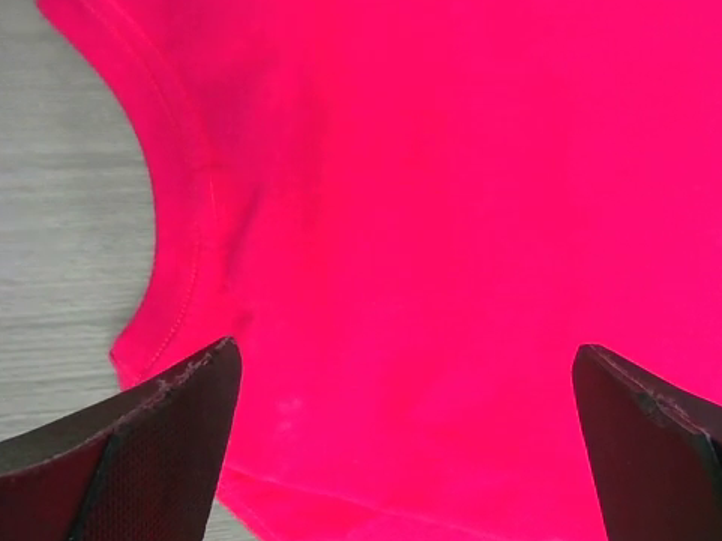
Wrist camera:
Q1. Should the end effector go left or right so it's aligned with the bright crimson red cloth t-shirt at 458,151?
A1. Right.

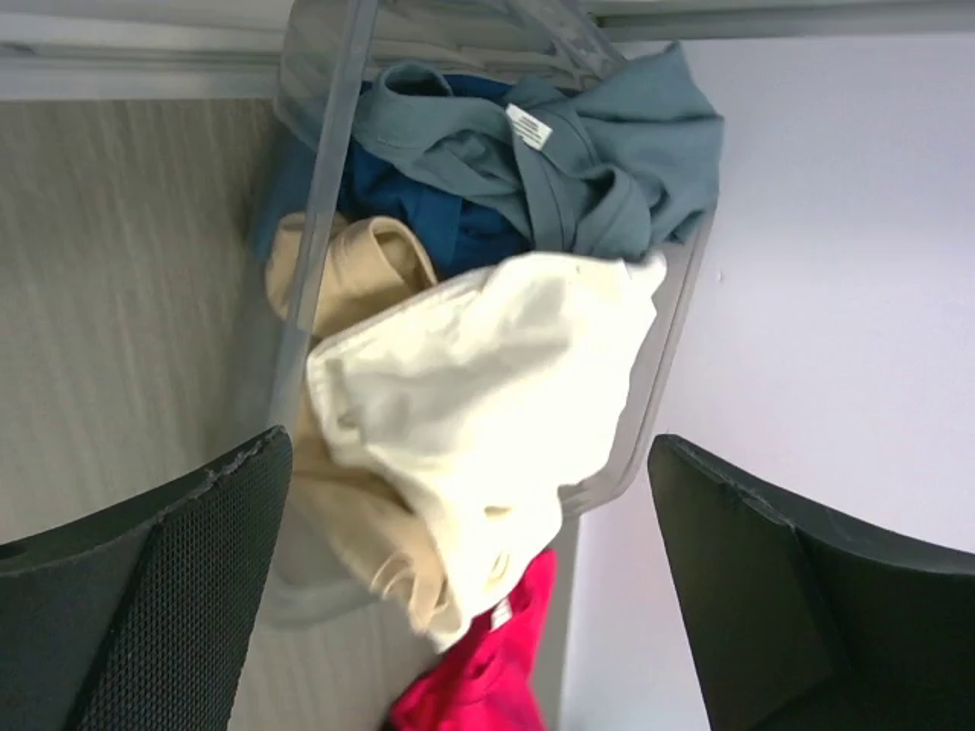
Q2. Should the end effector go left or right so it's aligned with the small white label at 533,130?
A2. Right.

